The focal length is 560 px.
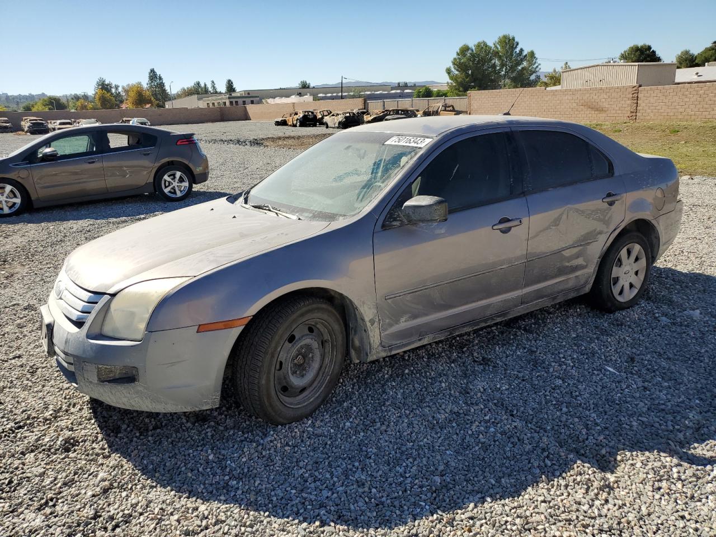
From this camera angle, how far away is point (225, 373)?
3314 mm

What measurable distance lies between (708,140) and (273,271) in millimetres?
20862

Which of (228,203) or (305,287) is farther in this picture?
(228,203)

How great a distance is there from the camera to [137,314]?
292 centimetres

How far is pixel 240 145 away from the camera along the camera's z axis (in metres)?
24.3

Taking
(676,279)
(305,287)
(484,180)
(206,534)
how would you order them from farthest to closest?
1. (676,279)
2. (484,180)
3. (305,287)
4. (206,534)

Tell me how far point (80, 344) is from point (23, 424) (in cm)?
88

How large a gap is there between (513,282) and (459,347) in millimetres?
666

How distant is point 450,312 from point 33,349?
3.35 meters

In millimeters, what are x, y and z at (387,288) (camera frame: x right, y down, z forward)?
(187, 128, 3471)

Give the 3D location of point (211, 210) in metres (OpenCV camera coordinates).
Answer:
(-1.12, -0.45, 4.26)

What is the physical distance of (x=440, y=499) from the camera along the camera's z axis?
2713mm

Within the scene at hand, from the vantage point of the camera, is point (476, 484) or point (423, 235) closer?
point (476, 484)

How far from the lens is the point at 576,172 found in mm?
4414

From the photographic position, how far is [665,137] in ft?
68.0

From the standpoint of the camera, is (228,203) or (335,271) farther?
(228,203)

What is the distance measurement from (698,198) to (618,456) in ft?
26.8

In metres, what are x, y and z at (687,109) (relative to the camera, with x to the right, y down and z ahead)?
(14.69, -7.09, 24.73)

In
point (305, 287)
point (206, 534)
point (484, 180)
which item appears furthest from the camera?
point (484, 180)

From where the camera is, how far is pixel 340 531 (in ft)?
8.34

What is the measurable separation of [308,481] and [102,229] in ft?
23.9

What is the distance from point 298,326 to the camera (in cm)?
322

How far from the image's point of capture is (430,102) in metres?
49.2
